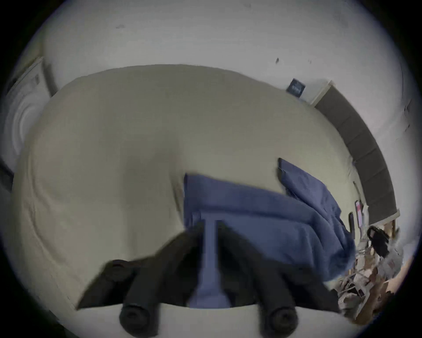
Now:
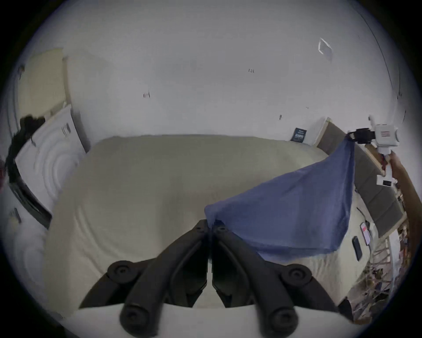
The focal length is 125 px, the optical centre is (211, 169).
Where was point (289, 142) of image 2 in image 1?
[285, 94]
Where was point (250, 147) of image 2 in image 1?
[235, 80]
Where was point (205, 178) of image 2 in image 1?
[163, 96]
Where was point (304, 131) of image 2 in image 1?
[303, 86]
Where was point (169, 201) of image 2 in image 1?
[106, 124]
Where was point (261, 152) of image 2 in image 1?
[249, 87]
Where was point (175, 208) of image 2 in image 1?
[110, 131]
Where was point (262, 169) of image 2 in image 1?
[248, 100]
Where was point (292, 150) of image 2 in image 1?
[288, 97]
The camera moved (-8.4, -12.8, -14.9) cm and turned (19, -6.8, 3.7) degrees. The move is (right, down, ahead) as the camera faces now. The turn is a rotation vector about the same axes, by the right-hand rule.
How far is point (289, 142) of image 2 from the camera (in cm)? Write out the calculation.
Match in image 1: (285, 94)
Lens distortion: too large to triangulate
Depth by eye: about 92.7 cm
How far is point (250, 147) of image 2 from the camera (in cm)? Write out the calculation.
Match in image 1: (235, 80)
Lens distortion: too large to triangulate
Depth by eye: about 75.8 cm
